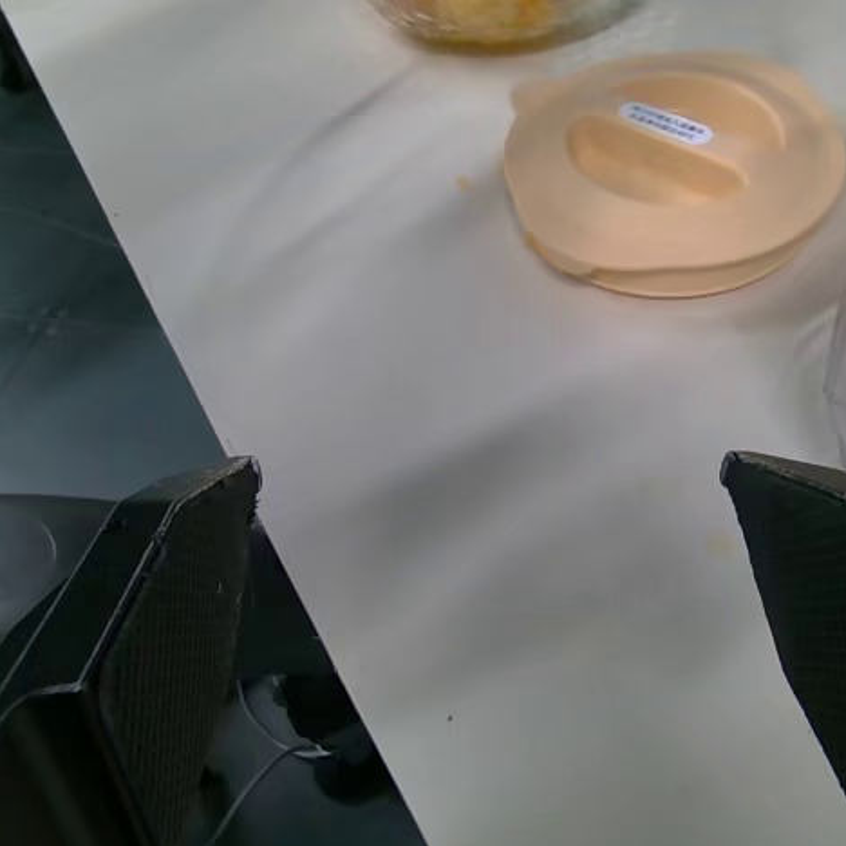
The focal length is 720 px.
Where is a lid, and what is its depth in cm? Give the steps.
Pixel: (660, 163)
Endpoints: (507, 173), (845, 173)
Size in pixels = 845 - 507 = 338 px
Physical size ~ 12.8 cm
Depth = focal length * physical size / size in pixels = 720 * 12.8 / 338 = 27.3 cm
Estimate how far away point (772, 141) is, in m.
0.28
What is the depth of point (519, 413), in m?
0.25
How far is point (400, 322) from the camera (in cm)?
27.6
